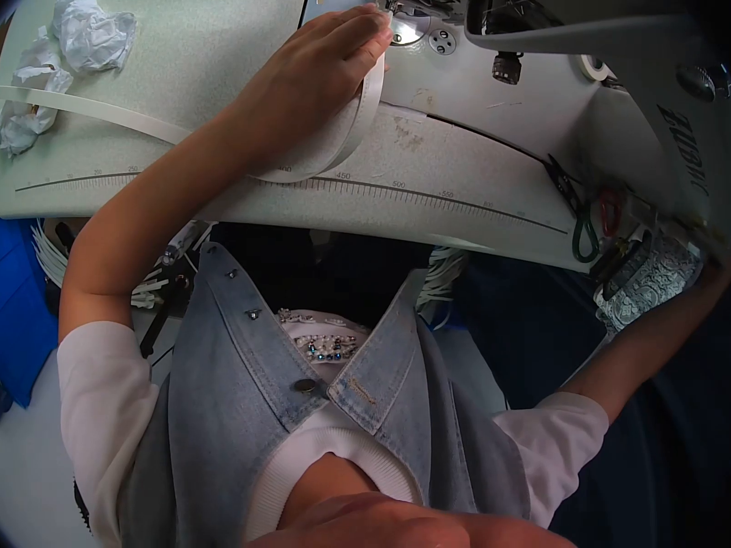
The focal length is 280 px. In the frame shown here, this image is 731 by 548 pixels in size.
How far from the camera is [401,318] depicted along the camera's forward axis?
10.48 inches

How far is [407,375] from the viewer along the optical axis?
0.221m

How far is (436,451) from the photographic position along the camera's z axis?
0.599 ft

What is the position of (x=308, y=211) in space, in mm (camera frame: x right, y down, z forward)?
(-50, -56, 240)

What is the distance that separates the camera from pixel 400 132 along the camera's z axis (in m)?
0.212

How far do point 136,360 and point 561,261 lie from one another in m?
0.498

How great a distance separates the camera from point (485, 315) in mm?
928

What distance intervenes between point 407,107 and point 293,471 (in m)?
0.295

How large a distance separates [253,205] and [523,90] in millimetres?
282

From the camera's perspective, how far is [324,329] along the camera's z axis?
0.280 meters

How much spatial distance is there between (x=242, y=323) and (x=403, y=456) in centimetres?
17.7

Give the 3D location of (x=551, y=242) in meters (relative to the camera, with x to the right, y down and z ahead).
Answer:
(0.245, -0.041, 0.308)

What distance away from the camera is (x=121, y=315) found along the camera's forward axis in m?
0.192

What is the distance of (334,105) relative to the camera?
0.150 metres

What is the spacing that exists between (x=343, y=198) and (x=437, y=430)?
0.697 feet

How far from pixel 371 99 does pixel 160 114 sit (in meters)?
0.177

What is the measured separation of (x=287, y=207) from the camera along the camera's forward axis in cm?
23.5

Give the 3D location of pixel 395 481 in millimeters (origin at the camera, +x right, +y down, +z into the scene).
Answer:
(25, 150, 161)
